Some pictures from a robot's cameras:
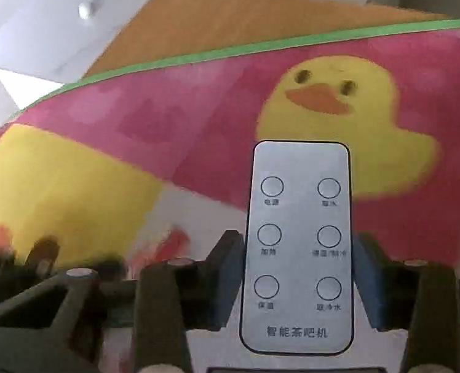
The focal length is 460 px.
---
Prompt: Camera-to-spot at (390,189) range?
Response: 270 millimeters.

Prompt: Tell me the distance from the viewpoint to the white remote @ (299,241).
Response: 124 millimeters.

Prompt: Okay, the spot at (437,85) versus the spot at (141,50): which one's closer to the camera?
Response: The spot at (437,85).

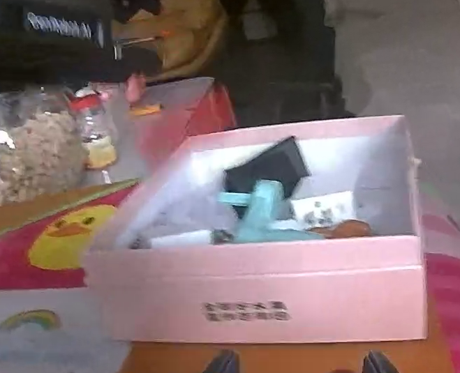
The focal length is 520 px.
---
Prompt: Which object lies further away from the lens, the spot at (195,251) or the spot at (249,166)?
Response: The spot at (249,166).

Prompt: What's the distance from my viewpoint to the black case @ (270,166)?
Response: 431 millimeters.

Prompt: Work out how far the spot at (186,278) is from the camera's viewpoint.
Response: 290 millimeters.

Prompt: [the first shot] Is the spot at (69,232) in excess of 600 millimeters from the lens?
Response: No.

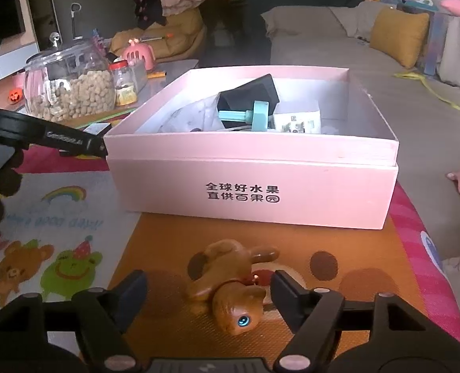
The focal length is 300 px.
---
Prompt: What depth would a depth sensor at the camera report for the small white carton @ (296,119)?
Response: 266 millimeters.

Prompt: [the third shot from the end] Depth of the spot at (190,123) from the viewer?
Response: 328 millimeters.

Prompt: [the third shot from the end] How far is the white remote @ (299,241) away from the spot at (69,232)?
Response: 215 millimeters.

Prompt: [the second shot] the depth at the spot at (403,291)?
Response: 257 millimeters.

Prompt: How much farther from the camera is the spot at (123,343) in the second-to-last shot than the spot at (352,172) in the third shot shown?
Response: 156 millimeters.

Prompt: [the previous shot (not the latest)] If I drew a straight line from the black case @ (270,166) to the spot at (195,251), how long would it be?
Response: 166 millimeters.

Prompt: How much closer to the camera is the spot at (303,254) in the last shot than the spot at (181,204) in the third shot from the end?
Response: 112 millimeters.

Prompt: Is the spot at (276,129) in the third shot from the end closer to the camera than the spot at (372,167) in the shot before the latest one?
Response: Yes.

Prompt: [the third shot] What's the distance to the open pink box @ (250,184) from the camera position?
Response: 191 millimeters.

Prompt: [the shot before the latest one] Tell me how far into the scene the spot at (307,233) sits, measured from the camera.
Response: 351 millimeters.

